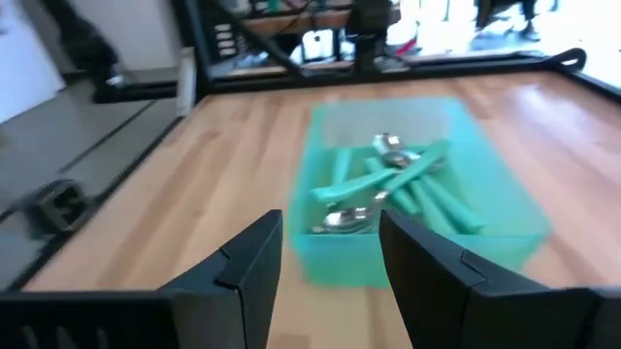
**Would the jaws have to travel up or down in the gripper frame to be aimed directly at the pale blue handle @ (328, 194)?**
Down

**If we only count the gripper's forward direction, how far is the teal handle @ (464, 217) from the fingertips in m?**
0.170 m

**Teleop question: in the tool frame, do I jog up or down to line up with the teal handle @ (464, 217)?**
Down

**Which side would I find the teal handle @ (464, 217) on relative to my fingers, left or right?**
Right

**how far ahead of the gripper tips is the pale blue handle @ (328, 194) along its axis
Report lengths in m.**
0.206 m

